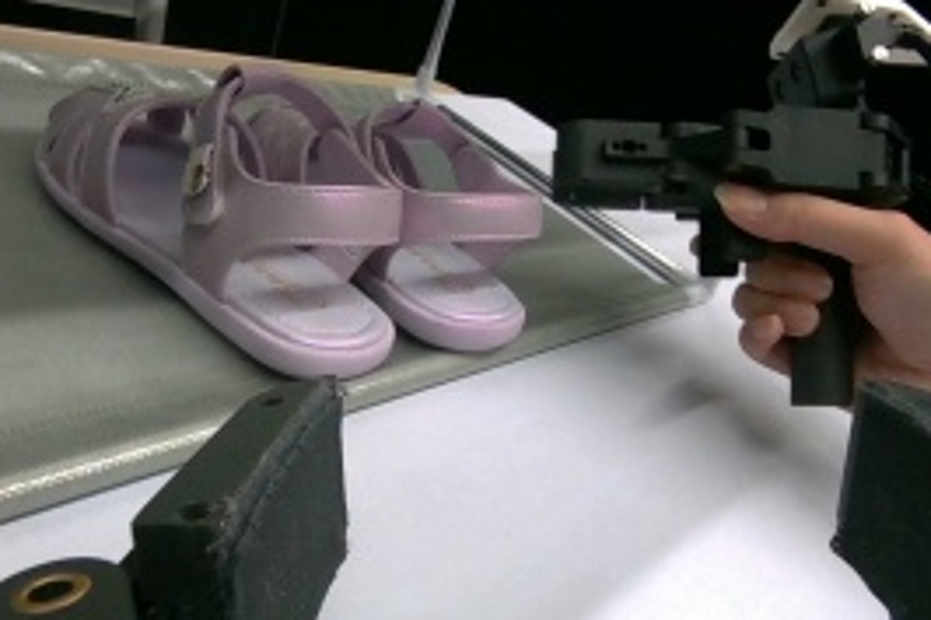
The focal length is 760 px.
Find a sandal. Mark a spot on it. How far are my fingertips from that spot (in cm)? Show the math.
Where the fingertips would meet: at (593, 425), depth ≈ 11.4 cm
Sandal: at (253, 225), depth ≈ 22.0 cm
Ahead = object depth - fingertip depth = 22.0 - 11.4 = 10.6 cm
Right of the fingertips ≈ -8.9 cm
Down from the fingertips ≈ -5.1 cm
Total distance = sqrt(ahead^2 + right^2 + down^2) = sqrt(10.6^2 + (-8.9)^2 + (-5.1)^2) = 14.8 cm
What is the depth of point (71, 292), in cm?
24.0
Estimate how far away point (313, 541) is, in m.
0.090
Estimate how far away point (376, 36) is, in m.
1.582
